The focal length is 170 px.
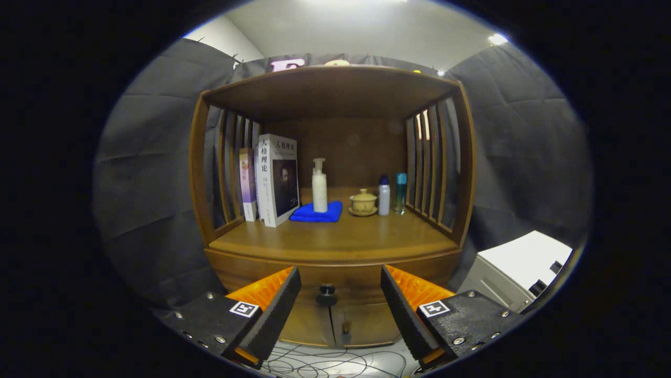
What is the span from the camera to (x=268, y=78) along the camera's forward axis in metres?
0.222

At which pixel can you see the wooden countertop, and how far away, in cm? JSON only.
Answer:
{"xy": [335, 238], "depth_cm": 36.0}

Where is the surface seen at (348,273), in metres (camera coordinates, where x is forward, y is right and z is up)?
(0.265, 0.015, -0.151)

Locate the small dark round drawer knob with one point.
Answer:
(327, 295)

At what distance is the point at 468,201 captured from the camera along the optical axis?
0.823 ft

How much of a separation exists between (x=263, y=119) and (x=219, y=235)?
0.444m

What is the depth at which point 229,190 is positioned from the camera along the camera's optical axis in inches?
15.32

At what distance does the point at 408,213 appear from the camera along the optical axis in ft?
1.662

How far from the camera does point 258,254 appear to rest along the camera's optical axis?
28.1 cm

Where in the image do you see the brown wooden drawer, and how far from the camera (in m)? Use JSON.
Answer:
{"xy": [341, 275], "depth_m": 0.266}

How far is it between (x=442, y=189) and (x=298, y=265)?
354 mm

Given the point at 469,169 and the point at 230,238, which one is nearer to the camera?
the point at 469,169

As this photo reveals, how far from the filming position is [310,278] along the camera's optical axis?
0.268m

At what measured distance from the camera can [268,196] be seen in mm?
400

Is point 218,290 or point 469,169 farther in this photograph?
point 218,290

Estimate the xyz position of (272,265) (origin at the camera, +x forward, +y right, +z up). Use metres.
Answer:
(0.266, -0.120, -0.141)

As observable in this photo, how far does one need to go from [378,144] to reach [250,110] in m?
0.439

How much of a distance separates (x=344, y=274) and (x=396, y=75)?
417mm

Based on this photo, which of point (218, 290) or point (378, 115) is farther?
point (218, 290)

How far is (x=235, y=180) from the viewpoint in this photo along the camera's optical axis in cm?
40.4
